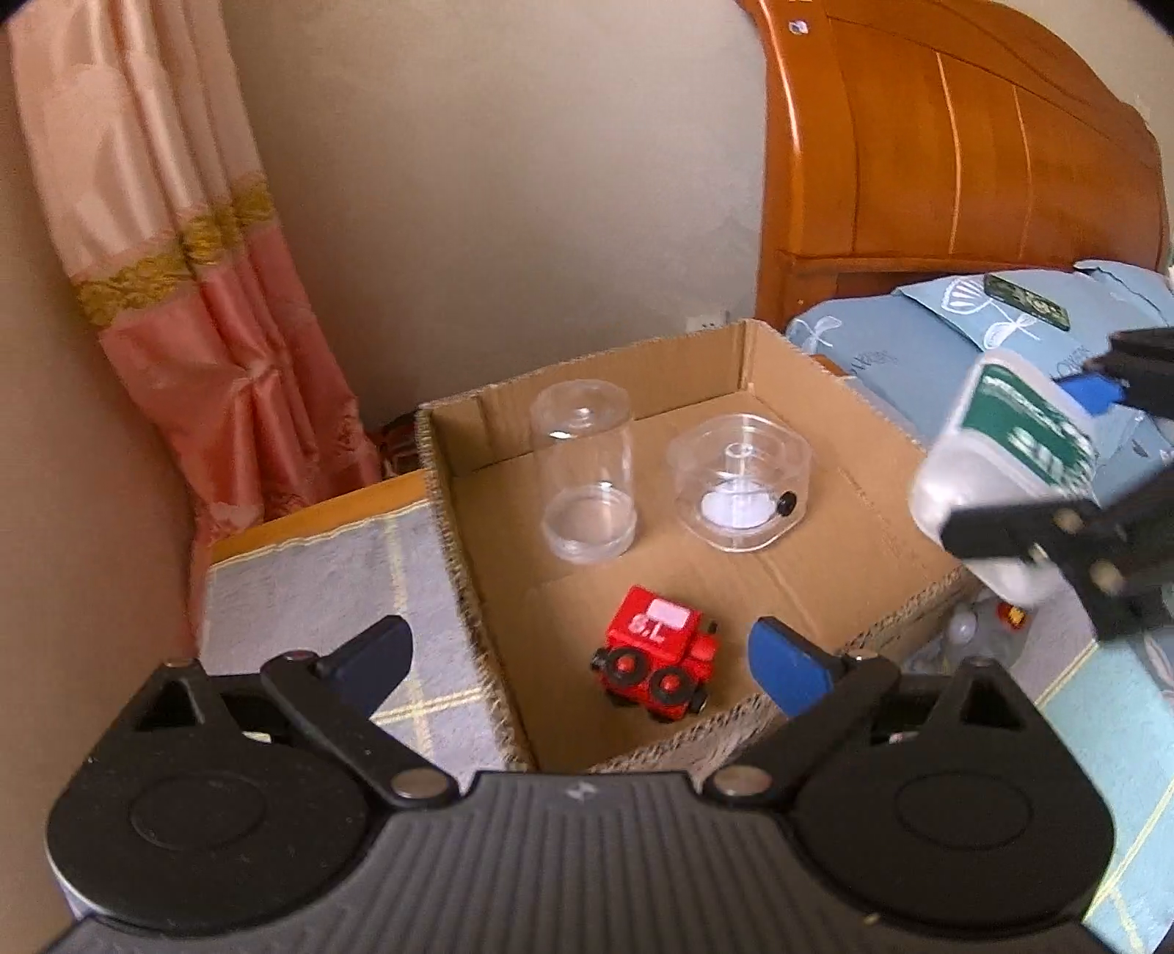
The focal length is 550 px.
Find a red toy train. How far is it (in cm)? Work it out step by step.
Location: (654, 664)
Endpoints: (607, 635), (709, 679)
Span in the image = sqrt((709 - 607)^2 + (679 - 635)^2) = 111 px
True span: about 5.0 cm
Depth = focal length * true span / span in the image = 550 * 5.0 / 111 = 24.8 cm
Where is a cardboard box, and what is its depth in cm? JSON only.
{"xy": [853, 574], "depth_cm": 27.9}
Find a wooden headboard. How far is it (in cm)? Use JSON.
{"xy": [939, 137], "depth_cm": 61.9}
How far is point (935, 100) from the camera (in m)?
0.588
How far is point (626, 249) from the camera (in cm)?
84.3
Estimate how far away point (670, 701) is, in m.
0.216
